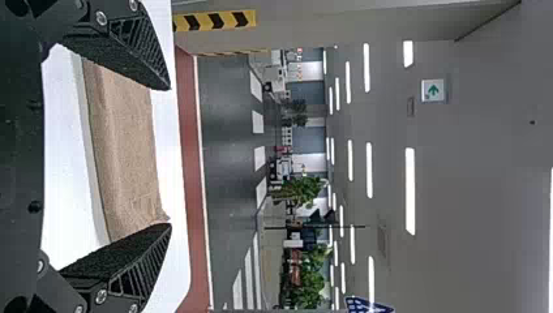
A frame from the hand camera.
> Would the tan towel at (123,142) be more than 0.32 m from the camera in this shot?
yes
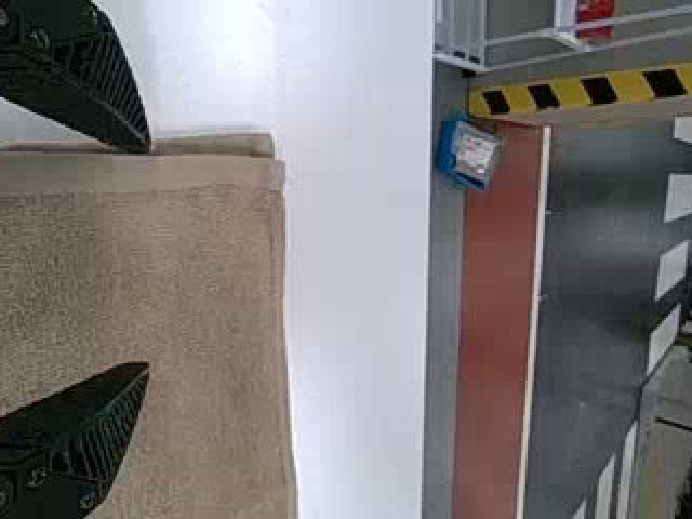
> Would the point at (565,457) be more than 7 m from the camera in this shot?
no
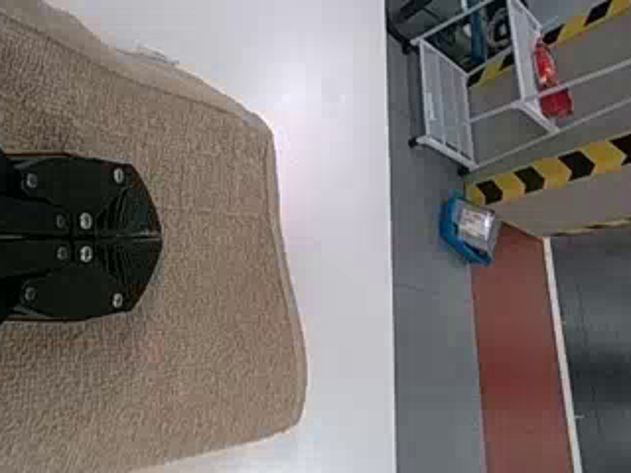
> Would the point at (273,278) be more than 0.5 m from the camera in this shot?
no
